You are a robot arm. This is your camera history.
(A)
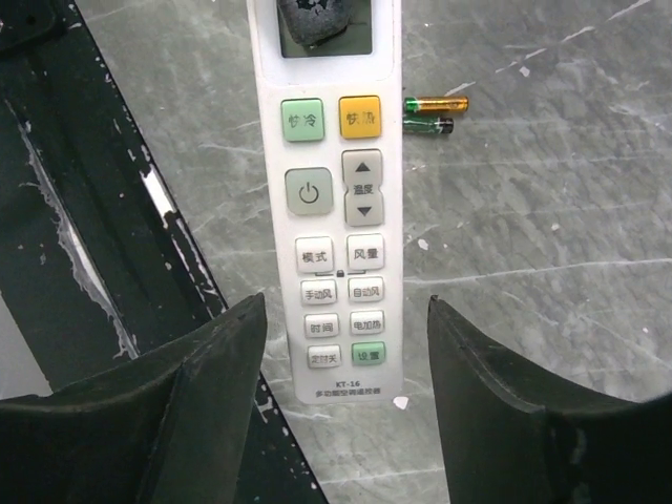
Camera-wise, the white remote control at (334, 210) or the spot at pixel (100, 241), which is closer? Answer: The white remote control at (334, 210)
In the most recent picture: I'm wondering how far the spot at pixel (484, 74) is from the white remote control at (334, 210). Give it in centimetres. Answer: Approx. 24.4 cm
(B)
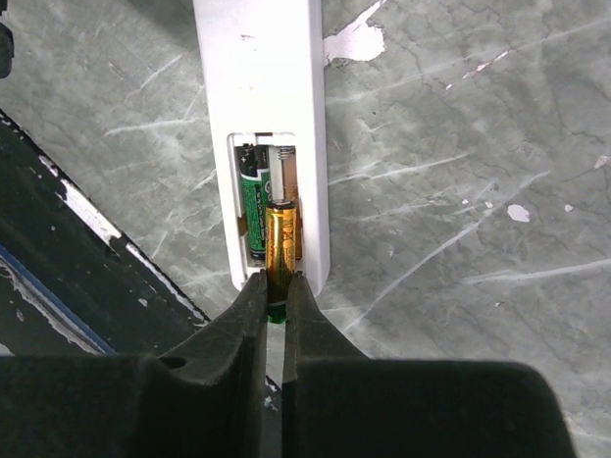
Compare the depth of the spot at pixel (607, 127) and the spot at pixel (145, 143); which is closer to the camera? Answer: The spot at pixel (607, 127)
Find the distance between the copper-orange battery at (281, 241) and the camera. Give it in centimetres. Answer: Approx. 14.0 cm
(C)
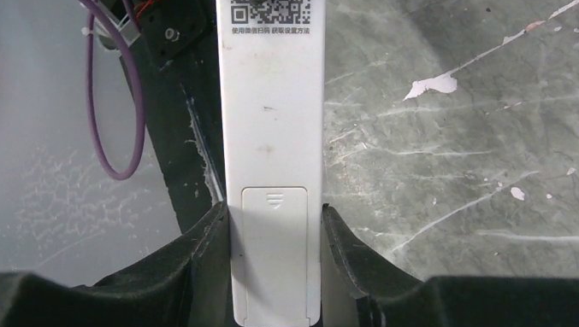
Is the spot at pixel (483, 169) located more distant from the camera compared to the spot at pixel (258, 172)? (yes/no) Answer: Yes
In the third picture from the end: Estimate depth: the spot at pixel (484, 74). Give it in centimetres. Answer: Approx. 31.0 cm
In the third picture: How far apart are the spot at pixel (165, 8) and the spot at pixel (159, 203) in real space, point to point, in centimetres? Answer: Approx. 18.4 cm
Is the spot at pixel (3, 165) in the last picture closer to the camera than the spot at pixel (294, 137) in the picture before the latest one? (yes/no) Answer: No
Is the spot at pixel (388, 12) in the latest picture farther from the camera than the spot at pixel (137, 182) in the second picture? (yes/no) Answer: Yes
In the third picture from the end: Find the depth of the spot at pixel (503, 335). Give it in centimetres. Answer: Approx. 30.6 cm
